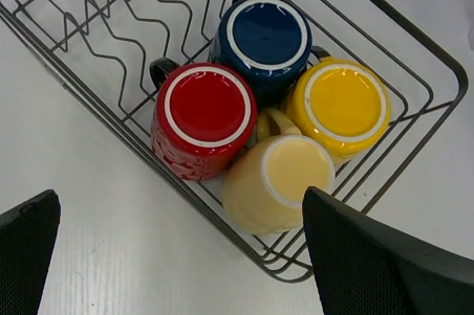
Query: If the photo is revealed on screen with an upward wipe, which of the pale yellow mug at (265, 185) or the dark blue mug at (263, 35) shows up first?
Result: the pale yellow mug
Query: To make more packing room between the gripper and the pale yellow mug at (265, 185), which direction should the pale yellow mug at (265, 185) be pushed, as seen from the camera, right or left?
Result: right
